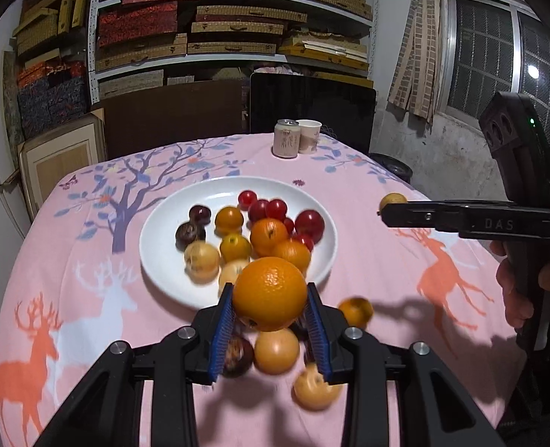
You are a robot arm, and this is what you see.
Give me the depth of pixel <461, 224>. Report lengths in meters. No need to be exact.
approx. 0.11 m

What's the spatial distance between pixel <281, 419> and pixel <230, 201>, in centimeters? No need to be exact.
approx. 32 cm

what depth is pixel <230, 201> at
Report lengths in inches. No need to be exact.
approx. 15 in

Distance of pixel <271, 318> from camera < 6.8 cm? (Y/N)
N

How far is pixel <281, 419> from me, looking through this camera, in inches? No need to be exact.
approx. 6 in

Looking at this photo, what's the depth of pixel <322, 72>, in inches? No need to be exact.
approx. 52 in

